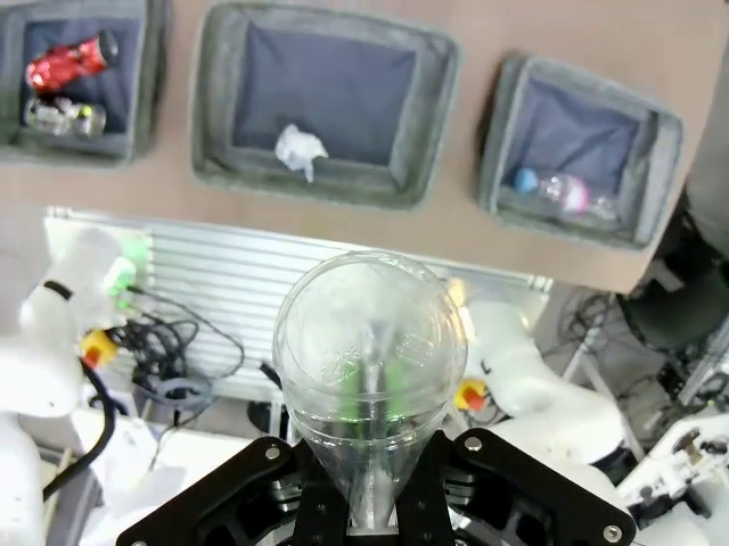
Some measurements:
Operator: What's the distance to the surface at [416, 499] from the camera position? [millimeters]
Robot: 82 millimeters
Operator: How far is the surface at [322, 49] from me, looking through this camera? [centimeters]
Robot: 44.6 centimeters
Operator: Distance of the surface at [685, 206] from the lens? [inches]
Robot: 47.1 inches
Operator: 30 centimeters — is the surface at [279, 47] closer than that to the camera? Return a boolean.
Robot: false
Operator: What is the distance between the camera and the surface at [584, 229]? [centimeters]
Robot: 54.3 centimeters
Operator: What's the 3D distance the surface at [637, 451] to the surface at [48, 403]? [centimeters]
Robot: 191.5 centimeters
